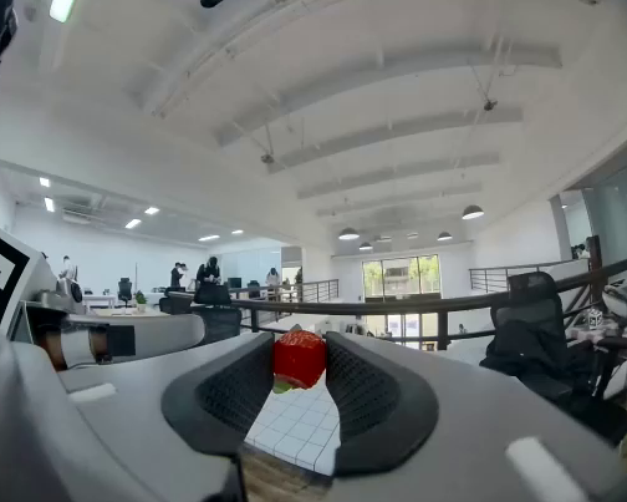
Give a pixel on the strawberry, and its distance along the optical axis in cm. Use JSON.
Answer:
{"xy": [300, 359], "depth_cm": 10.2}

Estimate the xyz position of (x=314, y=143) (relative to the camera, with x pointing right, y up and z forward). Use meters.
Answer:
(0.034, 2.131, 3.407)

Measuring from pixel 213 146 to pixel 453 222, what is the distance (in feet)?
22.608

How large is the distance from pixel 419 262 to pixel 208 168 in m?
6.175

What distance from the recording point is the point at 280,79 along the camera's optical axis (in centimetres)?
186.8

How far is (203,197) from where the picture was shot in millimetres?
2862

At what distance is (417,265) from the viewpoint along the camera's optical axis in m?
5.548

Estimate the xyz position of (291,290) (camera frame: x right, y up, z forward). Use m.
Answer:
(-0.619, -1.153, 5.341)

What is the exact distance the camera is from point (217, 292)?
151.5cm

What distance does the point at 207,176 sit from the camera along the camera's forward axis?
296.9 centimetres

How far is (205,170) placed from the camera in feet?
9.635

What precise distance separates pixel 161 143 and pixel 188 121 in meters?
0.616

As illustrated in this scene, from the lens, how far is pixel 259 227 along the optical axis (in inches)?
158.29

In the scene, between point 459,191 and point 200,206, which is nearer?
point 200,206

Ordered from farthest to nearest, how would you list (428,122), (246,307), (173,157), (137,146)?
(428,122) > (173,157) > (137,146) > (246,307)

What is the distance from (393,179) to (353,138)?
6.542ft

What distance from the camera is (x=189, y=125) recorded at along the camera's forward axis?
2.213m
